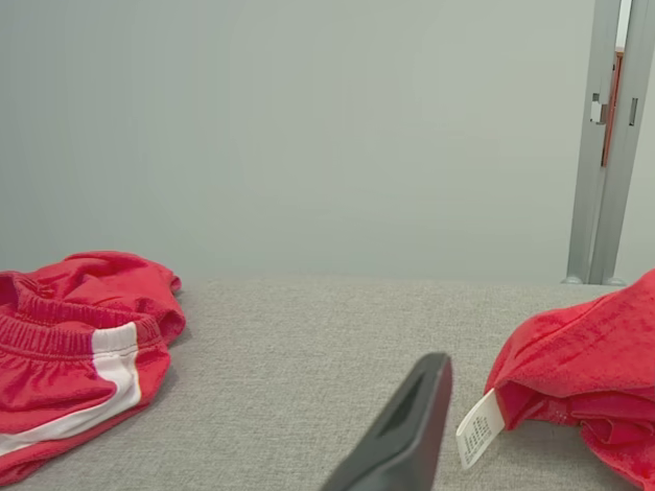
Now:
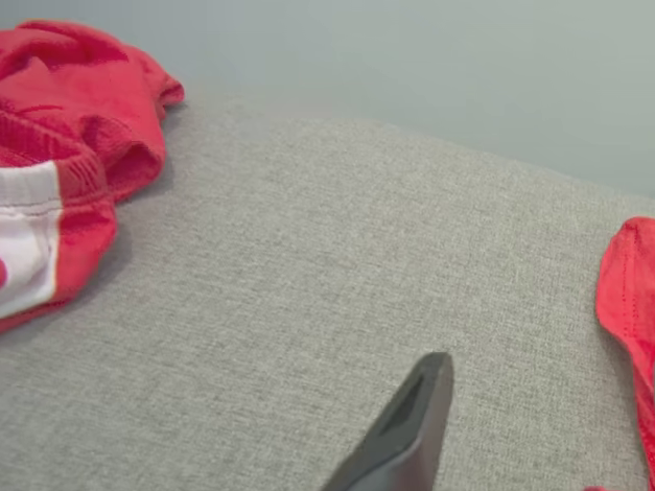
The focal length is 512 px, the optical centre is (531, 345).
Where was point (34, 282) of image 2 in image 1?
[128, 393]
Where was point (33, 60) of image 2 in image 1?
[86, 275]
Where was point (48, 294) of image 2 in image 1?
[137, 399]
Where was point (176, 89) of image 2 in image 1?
[176, 280]
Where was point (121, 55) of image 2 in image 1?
[142, 264]
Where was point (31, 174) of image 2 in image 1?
[121, 330]
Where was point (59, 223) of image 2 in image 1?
[135, 360]
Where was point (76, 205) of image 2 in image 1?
[146, 347]
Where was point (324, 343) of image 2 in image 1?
[314, 395]
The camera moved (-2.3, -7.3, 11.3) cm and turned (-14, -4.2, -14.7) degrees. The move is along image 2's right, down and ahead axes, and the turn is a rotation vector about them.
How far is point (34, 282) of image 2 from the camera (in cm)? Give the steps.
Match in image 1: (128, 393)
Lens distortion: too large to triangulate
Depth by eye ~ 16.2 cm
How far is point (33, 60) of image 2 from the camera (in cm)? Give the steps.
Match in image 1: (86, 275)
Lens distortion: too large to triangulate
Depth by eye ~ 21.2 cm
